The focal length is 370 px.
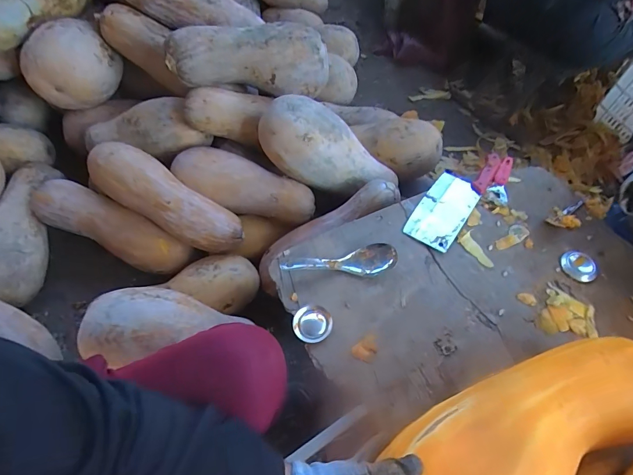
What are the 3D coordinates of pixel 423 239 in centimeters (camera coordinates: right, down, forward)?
(20.0, 0.4, 68.7)

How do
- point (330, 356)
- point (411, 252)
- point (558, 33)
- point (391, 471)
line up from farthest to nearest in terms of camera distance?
point (558, 33)
point (411, 252)
point (330, 356)
point (391, 471)

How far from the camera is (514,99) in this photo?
1447 mm

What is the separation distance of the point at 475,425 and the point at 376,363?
190mm

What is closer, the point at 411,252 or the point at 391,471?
the point at 391,471

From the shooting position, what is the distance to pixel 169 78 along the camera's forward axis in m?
1.000

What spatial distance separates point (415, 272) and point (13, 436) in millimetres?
550

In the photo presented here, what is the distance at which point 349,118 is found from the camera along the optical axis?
4.125 feet

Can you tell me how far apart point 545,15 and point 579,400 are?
1.268 metres

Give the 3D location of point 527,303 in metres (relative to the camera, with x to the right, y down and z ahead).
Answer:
(0.364, 0.114, 0.631)

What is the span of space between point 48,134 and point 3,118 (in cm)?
15.9

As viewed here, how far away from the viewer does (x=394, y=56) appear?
5.739 ft

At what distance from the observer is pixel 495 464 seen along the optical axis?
366mm

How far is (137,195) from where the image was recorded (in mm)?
799

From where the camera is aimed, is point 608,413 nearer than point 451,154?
Yes

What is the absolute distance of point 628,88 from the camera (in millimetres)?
1278

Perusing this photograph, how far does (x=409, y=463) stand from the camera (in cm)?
36.4

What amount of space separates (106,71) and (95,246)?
51.0 centimetres

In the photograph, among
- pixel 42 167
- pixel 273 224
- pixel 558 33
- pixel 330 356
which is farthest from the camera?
pixel 558 33

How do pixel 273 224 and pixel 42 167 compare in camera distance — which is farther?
pixel 42 167

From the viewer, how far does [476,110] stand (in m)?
1.480

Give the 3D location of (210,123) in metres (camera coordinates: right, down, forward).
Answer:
(-0.260, -0.282, 0.933)

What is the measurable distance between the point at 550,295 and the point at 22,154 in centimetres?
140.9
